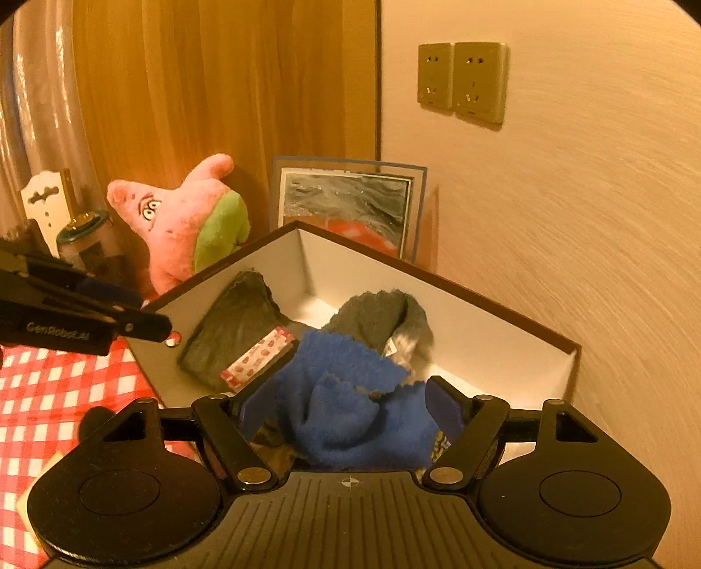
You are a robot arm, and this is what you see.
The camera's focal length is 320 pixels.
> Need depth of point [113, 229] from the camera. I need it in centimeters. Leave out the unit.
40.9
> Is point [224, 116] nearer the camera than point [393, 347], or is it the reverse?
point [393, 347]
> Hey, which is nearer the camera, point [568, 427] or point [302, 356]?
point [568, 427]
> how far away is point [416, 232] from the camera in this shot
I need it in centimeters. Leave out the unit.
40.2
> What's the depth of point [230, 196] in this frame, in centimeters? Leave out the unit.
44.3
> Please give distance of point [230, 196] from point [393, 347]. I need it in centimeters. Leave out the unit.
32.5
